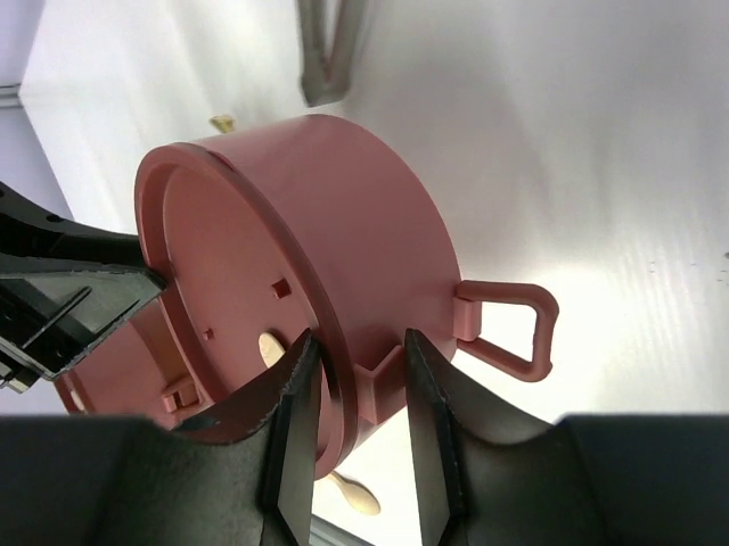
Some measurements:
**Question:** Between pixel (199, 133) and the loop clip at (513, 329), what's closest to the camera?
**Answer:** Of pixel (199, 133) and the loop clip at (513, 329), nearest the camera position is the loop clip at (513, 329).

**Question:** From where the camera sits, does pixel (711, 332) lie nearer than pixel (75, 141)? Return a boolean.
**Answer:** True

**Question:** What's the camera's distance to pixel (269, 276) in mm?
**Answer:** The distance from the camera to pixel (269, 276) is 174 mm.

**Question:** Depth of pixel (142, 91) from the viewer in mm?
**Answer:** The camera is separated from pixel (142, 91) by 460 mm.

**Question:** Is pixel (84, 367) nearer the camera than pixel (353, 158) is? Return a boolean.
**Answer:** False

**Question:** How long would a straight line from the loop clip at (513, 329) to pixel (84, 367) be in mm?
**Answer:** The distance from the loop clip at (513, 329) to pixel (84, 367) is 370 mm.

